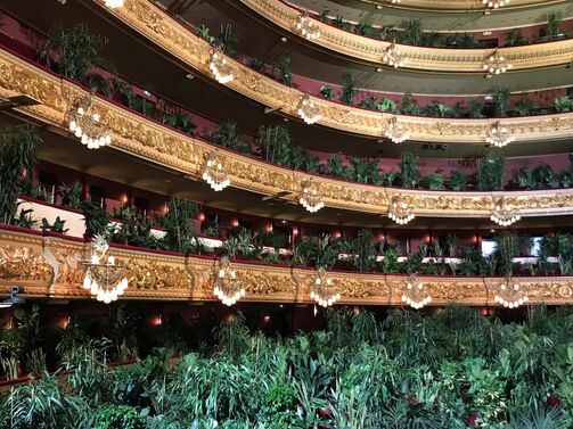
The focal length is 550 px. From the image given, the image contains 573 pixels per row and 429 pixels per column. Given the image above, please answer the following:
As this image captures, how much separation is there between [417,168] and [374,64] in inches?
208

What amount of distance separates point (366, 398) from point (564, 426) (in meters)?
2.41

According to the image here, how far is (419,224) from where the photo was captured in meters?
26.8

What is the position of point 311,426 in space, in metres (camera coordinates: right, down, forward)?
(0.33, 2.84, 7.36)

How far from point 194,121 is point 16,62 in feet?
33.4

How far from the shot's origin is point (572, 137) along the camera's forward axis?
83.8ft

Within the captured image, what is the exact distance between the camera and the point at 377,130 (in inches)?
957

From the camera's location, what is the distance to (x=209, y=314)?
52.5 feet

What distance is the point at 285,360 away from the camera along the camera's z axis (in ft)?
31.6

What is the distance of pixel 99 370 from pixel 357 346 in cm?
746

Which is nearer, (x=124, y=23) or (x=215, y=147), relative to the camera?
(x=124, y=23)

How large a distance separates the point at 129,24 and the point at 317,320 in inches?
545

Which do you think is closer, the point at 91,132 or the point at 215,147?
the point at 91,132

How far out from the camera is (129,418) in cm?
632

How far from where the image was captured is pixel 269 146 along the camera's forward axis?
66.5 ft

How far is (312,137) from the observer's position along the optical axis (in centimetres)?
2430

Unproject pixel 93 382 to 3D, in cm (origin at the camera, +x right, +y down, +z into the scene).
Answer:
(-275, 241, 775)

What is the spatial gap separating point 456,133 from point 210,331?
53.2ft

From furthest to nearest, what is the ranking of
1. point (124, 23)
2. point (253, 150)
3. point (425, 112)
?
point (425, 112), point (253, 150), point (124, 23)

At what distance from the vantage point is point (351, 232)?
26.5m

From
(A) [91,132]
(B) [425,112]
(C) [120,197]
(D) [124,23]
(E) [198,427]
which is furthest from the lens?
(B) [425,112]

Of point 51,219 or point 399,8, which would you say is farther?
point 399,8

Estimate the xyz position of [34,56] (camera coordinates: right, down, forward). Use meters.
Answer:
(-6.29, -3.96, 13.51)
